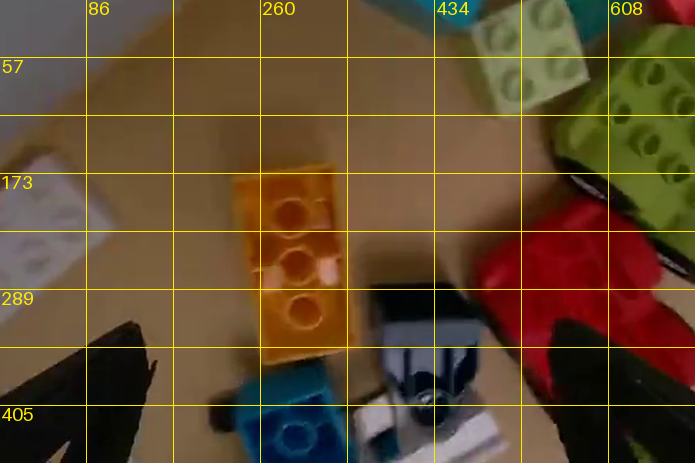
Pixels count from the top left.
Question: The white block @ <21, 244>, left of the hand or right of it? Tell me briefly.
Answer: My answer: left.

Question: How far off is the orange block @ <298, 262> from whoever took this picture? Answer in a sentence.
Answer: The depth is 15.3 cm.

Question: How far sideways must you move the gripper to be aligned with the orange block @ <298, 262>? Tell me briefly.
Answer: Looks like 1.7 cm to the left.

